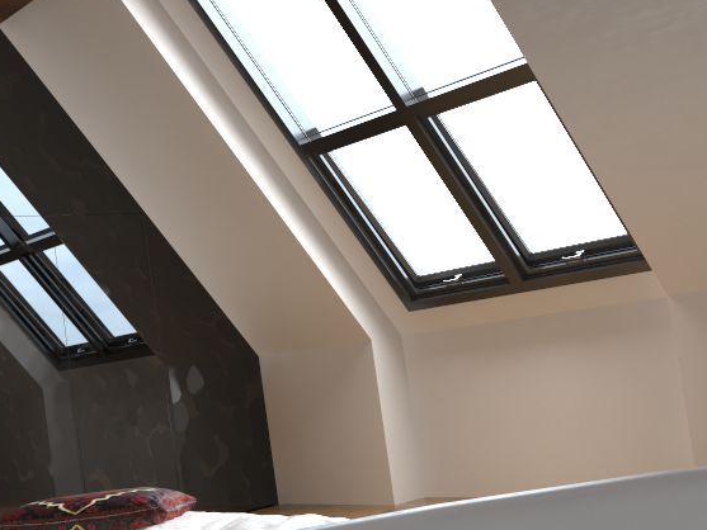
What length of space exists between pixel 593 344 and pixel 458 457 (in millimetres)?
1189

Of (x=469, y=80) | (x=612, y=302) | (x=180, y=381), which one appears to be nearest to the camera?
(x=469, y=80)

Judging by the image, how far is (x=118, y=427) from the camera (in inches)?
266

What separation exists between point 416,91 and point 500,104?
0.45m

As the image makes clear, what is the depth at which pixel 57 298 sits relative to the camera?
6610 millimetres

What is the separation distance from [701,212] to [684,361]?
0.77 meters

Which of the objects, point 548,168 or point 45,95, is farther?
point 45,95

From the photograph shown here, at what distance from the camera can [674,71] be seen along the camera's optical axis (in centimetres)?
460

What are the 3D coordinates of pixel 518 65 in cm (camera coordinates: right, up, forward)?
(74, 91, 521)

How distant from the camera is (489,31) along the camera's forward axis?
5.25 metres

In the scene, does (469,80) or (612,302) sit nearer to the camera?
(469,80)

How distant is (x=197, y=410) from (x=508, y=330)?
2.10 meters

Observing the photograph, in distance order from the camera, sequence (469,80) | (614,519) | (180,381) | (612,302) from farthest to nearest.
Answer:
(180,381)
(612,302)
(469,80)
(614,519)

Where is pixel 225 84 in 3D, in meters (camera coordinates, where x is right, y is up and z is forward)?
(-0.72, 1.01, 6.29)

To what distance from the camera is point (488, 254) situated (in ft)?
20.6

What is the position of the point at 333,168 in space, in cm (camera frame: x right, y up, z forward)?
(-12, 55, 637)

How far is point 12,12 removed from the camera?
20.3 feet

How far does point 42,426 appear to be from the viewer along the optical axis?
6.41 m

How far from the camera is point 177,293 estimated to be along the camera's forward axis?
23.7 ft

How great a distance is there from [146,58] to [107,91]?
49 cm

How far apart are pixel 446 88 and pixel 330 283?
158 centimetres

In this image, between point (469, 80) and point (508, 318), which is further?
point (508, 318)

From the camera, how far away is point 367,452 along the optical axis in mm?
6885
